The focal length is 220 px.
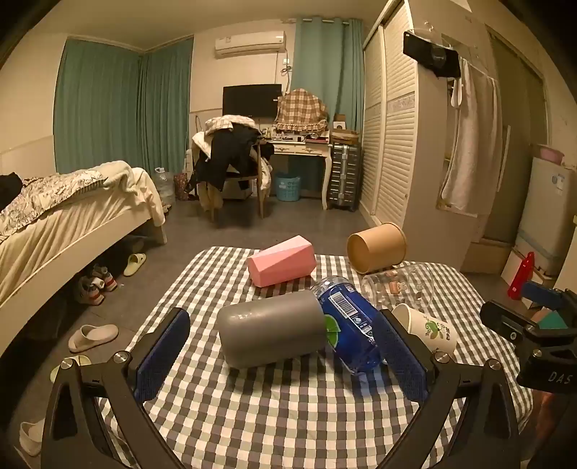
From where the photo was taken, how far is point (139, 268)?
1.226 m

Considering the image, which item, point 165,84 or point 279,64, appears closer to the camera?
point 279,64

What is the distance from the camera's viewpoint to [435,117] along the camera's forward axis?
84.8cm

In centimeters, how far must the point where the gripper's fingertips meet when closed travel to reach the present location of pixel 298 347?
9.9

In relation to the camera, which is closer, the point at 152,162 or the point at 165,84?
the point at 165,84

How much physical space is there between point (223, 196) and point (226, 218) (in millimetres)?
507

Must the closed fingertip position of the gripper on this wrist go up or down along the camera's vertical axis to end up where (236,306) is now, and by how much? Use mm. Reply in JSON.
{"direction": "down", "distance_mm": 24}

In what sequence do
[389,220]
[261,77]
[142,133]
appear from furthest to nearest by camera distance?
1. [142,133]
2. [261,77]
3. [389,220]

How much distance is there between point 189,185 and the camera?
1827 mm

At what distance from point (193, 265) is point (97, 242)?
0.943m

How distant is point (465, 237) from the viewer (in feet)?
3.675

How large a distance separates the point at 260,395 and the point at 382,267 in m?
0.297

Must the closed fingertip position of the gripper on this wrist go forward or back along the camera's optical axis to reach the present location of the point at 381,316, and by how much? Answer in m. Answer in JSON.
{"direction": "back", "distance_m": 0.035}

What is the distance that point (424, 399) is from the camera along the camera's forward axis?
0.156ft

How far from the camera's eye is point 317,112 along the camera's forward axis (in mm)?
2157

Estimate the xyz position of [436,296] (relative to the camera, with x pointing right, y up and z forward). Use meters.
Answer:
(0.281, -0.089, 0.321)

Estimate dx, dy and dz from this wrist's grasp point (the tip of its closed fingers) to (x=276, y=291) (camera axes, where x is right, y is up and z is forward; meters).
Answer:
(-0.006, -0.033, 0.207)

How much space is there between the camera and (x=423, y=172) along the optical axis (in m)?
1.011

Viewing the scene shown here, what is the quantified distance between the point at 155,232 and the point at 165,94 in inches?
95.36

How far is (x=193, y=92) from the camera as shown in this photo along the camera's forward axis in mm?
2331

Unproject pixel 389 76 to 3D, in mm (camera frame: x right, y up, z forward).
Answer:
(907, 1414, 1266)

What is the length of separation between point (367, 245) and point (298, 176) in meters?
2.248

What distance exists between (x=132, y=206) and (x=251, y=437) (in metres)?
1.383

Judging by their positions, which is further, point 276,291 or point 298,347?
point 276,291

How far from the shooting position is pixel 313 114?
85.35 inches

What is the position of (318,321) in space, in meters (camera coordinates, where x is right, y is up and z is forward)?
(0.038, -0.074, 0.210)

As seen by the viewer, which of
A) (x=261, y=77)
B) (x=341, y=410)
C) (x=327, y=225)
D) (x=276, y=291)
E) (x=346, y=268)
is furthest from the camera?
(x=261, y=77)
